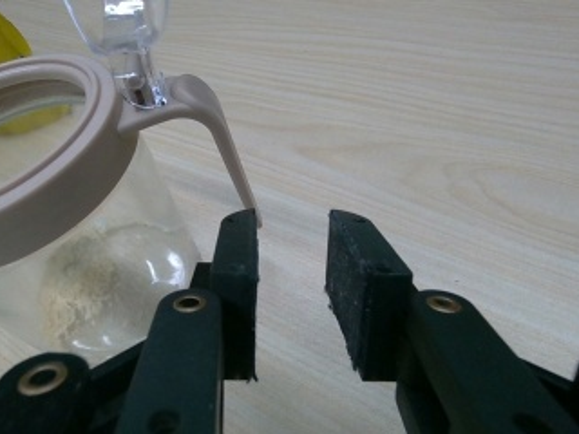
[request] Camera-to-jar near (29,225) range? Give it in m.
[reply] 0.089 m
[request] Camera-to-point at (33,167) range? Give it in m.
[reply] 0.088 m
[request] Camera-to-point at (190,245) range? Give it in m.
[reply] 0.188 m
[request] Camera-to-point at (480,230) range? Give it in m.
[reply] 0.178 m
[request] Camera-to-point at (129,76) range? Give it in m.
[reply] 0.097 m
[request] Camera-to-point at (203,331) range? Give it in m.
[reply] 0.066 m
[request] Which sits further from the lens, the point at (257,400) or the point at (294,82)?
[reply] The point at (294,82)
